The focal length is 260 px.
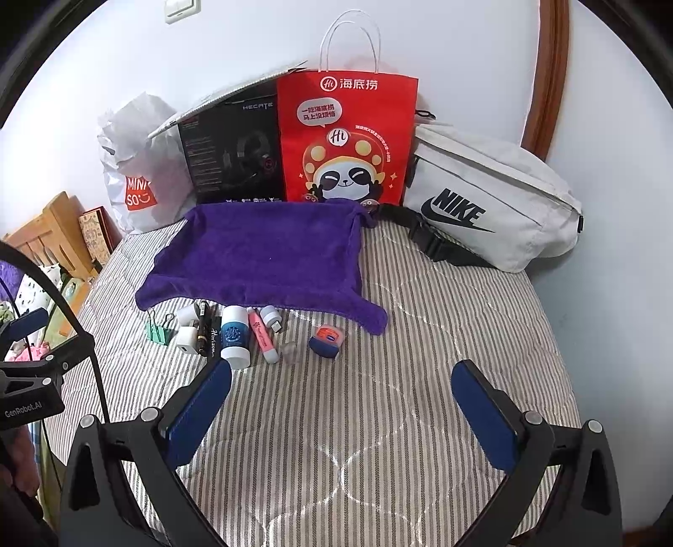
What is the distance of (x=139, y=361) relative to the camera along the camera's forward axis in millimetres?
280

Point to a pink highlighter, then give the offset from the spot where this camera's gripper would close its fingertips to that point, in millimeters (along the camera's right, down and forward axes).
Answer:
(263, 335), offset (-100, 25, 181)

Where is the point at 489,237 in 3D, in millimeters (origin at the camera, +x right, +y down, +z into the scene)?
(248, -81, 380)

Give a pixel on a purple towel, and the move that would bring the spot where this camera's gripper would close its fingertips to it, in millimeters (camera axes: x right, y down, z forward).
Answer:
(269,253), offset (-121, -91, 285)

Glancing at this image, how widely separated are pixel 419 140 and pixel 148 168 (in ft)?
1.657

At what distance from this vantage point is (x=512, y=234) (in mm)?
349

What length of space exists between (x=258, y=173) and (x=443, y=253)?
377 millimetres

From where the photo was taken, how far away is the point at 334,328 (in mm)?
311

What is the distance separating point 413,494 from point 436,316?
0.235m

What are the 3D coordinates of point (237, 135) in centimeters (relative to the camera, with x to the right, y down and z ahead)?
(-19.3, -27.7, 39.1)

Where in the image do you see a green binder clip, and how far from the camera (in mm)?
[159, 329], 298 mm

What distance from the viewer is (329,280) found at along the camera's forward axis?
0.377 meters

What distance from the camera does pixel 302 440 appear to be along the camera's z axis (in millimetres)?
236

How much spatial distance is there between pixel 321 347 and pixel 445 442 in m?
0.183

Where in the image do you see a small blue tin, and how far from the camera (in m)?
(326, 339), 0.299 m

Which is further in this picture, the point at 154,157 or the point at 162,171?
the point at 162,171

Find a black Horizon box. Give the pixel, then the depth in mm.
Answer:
[213, 339], 301 mm

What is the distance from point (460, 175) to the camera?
36.9 cm

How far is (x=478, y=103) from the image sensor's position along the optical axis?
40.7cm

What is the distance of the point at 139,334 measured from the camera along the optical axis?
309 mm

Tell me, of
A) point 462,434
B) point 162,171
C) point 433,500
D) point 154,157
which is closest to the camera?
point 433,500

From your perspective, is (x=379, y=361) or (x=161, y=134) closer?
(x=379, y=361)

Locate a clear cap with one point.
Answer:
(289, 351)
